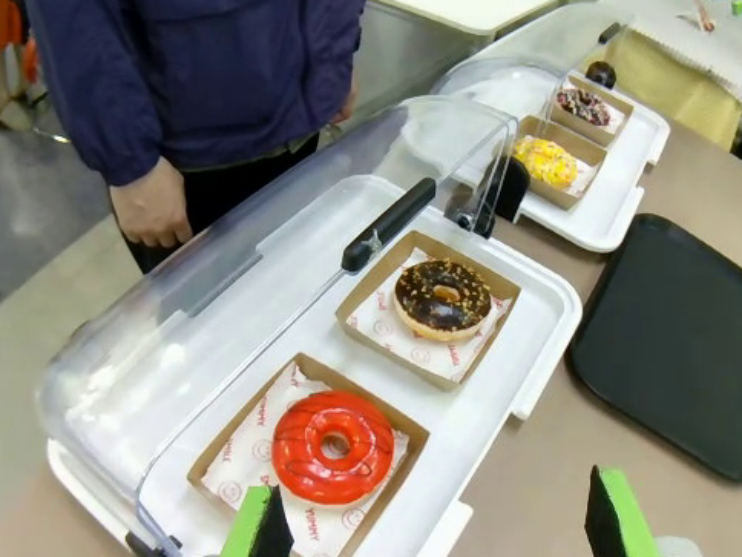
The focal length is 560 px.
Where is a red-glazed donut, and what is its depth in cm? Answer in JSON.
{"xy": [330, 476], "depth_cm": 39.5}
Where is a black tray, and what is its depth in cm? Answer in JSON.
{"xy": [678, 341], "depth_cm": 58.5}
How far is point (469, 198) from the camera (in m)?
0.578
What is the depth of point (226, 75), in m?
0.548
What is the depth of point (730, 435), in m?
0.516
